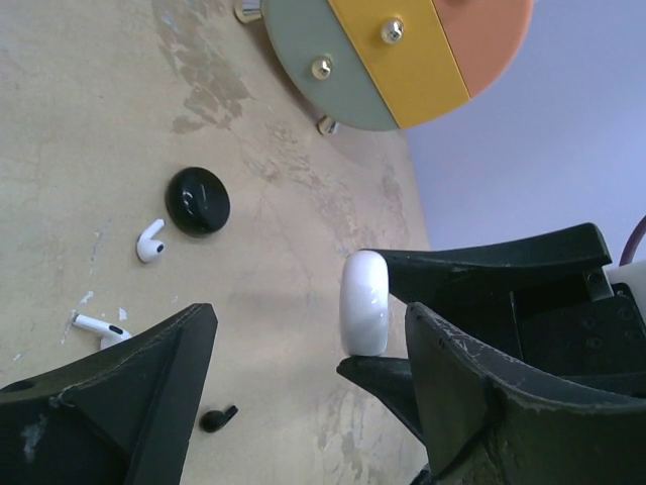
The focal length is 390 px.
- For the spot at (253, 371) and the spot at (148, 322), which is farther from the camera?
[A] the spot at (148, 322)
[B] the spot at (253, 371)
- B
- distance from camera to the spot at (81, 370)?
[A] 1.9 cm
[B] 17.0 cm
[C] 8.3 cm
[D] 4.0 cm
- C
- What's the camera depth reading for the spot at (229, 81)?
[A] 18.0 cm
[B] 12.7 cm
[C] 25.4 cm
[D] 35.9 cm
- D
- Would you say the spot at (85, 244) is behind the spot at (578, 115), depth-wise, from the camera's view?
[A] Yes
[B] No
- B
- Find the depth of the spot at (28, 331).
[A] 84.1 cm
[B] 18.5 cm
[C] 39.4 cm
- B
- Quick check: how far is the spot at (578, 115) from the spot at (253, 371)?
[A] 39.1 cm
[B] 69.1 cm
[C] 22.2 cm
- B
